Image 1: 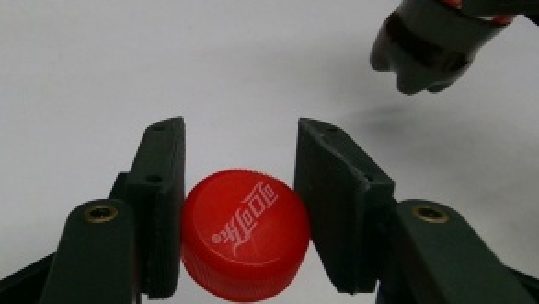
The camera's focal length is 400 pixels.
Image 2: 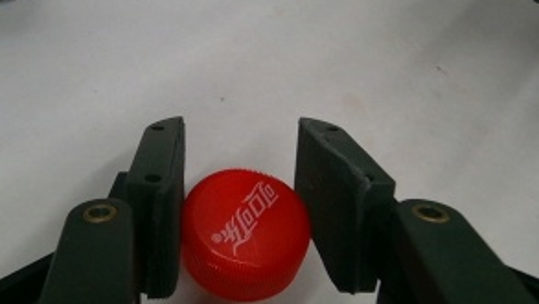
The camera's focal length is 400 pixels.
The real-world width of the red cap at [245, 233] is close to 2.7 cm.
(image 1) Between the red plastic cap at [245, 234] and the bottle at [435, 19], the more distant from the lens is the bottle.
